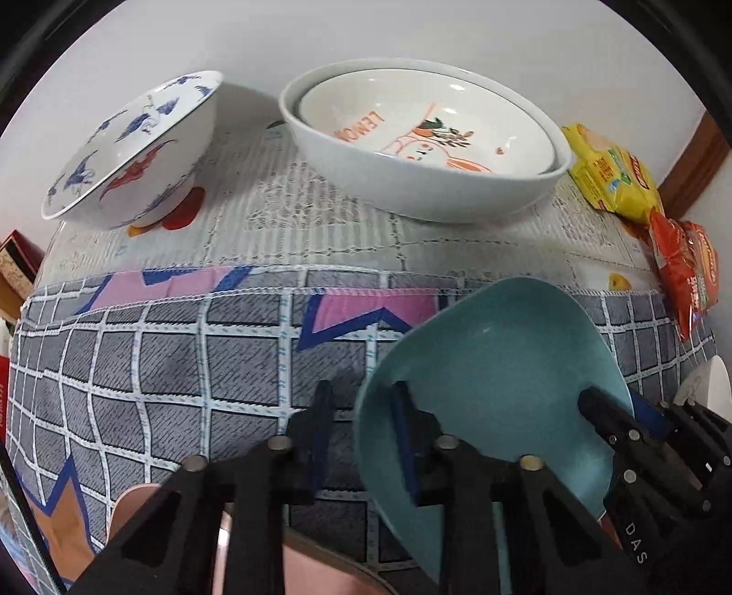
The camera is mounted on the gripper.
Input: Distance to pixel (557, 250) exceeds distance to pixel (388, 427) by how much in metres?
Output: 0.051
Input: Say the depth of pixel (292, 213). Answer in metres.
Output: 0.175
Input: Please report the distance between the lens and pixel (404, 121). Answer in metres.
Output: 0.202
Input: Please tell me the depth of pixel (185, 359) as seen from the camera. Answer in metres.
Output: 0.120
